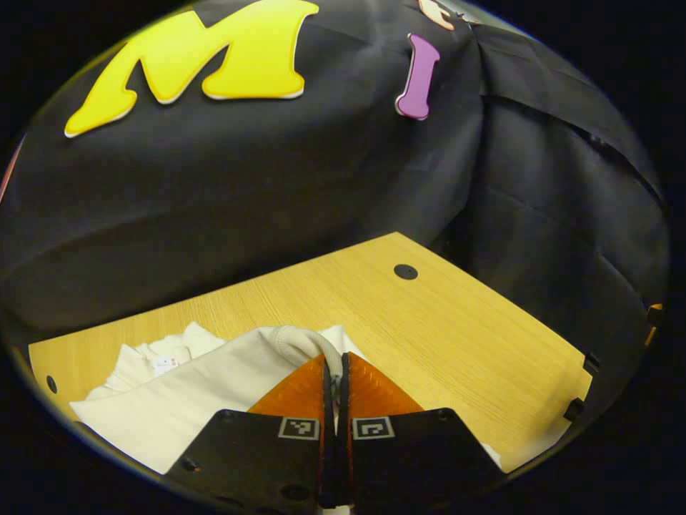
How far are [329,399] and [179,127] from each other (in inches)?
13.10

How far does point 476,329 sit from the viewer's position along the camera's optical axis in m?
0.332

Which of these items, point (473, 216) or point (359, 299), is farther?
point (473, 216)

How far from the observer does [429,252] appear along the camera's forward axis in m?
0.538

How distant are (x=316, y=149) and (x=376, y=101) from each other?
0.169m

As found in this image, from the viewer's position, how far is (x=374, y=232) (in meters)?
0.539

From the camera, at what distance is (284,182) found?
32.5cm

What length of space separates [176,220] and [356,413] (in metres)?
0.318

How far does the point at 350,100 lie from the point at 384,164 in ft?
0.563

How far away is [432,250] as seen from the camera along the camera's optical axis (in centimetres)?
77.7

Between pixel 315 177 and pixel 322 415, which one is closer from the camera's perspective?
pixel 322 415

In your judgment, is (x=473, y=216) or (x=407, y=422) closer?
(x=407, y=422)

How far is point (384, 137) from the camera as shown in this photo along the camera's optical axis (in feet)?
1.270

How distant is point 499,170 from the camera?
1.912ft

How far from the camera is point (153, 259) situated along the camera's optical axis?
0.246 m

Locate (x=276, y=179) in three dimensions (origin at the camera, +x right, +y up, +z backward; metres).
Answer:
(-0.100, 0.133, -0.314)

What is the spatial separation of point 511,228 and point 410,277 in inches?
18.72

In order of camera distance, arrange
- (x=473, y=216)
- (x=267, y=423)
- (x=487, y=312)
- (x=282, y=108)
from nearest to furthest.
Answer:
1. (x=267, y=423)
2. (x=282, y=108)
3. (x=487, y=312)
4. (x=473, y=216)

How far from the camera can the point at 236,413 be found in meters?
0.059

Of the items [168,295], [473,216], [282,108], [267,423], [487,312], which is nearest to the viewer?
[267,423]

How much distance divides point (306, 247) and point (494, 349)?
404mm

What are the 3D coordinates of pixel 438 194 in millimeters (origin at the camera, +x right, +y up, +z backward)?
(285, 213, -619)

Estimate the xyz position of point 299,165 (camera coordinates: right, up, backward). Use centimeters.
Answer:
(-6.6, 16.2, -32.3)
